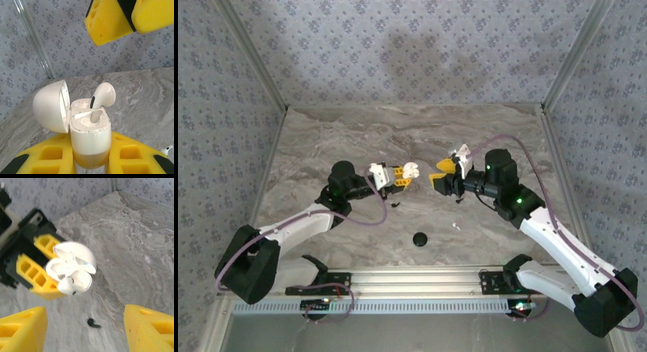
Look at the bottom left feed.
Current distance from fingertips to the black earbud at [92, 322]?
30.2 cm

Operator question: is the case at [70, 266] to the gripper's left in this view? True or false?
True

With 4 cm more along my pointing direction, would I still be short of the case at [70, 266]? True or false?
True

